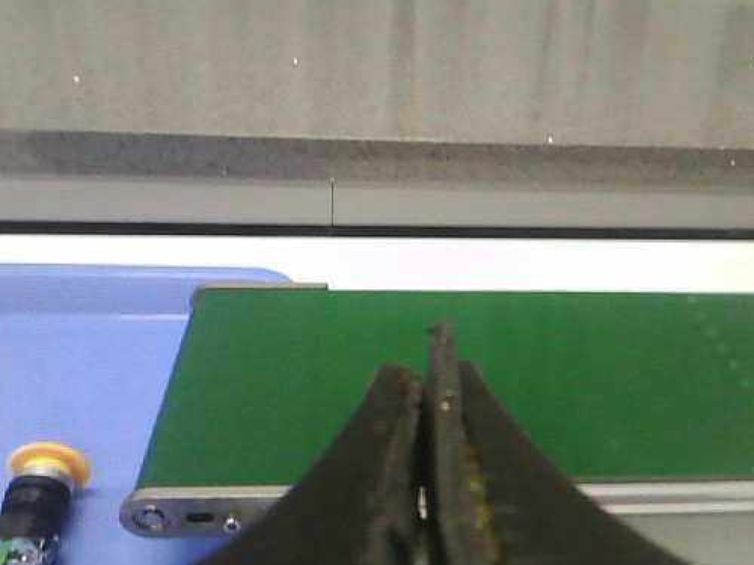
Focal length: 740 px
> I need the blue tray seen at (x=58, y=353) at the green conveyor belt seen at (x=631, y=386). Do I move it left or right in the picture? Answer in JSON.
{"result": "right"}
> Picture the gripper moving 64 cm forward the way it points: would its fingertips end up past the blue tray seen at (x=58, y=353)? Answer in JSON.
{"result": true}
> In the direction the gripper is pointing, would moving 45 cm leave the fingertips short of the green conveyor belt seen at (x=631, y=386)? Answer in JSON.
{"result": false}
